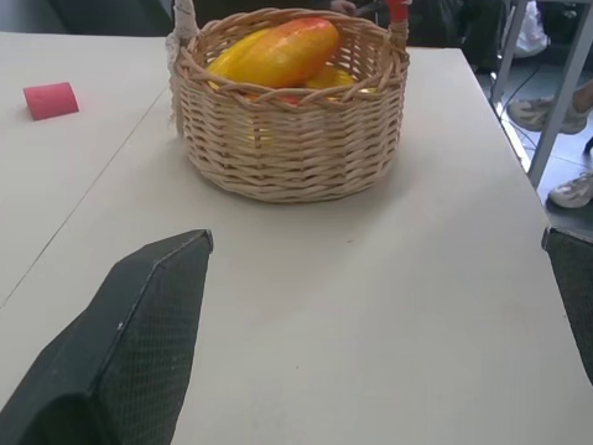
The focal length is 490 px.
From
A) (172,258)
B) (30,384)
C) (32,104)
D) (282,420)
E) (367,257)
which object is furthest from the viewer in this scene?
(32,104)

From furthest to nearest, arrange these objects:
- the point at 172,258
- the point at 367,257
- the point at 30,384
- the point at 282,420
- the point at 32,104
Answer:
the point at 32,104, the point at 367,257, the point at 282,420, the point at 172,258, the point at 30,384

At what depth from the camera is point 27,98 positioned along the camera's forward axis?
559 millimetres

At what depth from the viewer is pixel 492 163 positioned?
47.4 centimetres

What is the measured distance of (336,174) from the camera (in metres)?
0.383

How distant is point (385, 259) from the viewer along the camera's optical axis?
1.191 ft

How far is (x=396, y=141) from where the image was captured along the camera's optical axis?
424mm

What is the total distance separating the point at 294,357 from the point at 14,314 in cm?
18.9

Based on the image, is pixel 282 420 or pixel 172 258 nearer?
pixel 172 258

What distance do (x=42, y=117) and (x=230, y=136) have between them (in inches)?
12.40

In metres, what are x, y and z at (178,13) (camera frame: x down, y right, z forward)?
(-0.170, -0.095, 0.397)

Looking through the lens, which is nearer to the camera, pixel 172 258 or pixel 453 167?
pixel 172 258

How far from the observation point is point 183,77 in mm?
381

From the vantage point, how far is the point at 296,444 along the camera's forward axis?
0.840 feet

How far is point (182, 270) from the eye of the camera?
8.5cm

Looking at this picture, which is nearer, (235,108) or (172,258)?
(172,258)

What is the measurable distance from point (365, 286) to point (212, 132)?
0.167 metres

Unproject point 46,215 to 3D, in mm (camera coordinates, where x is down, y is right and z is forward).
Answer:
(-6, -210, 420)

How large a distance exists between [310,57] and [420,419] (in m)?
0.309

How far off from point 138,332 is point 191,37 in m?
0.386

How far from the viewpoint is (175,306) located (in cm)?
8.0

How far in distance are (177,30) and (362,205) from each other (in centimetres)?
21.0

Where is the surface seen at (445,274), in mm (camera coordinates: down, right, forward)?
(38, 107, 349)
